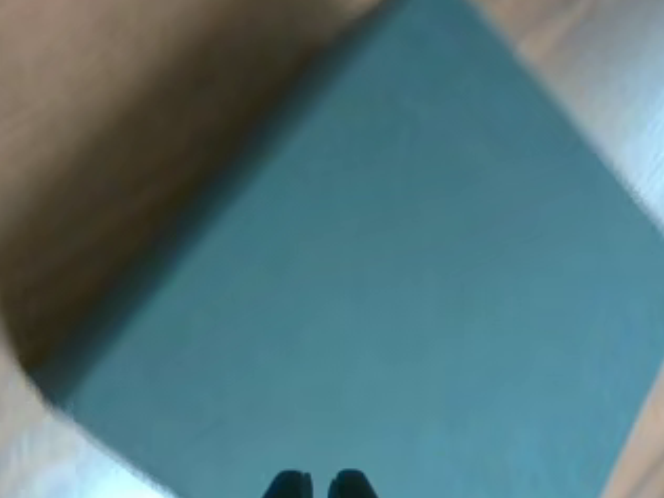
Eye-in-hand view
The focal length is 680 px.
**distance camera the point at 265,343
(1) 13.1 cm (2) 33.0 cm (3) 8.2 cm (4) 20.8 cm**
4

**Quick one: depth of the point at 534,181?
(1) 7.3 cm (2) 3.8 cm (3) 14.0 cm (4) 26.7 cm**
4

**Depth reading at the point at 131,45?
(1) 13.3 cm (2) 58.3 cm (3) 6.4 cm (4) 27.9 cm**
4

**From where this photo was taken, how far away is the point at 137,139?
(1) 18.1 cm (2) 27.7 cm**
2

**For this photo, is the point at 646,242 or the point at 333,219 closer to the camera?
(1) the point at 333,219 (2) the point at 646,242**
1

